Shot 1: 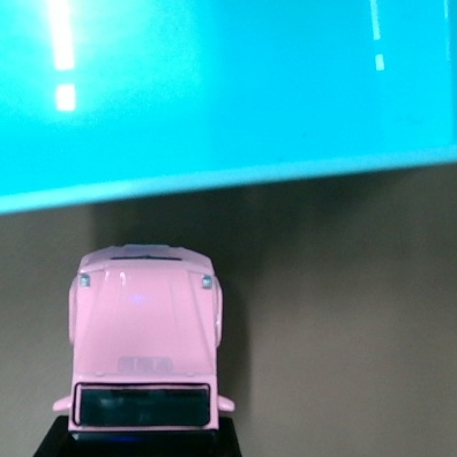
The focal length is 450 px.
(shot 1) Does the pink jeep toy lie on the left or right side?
left
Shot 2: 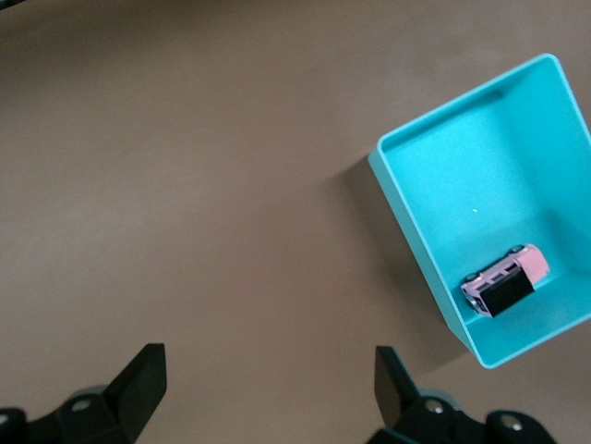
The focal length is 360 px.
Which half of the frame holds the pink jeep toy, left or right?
right
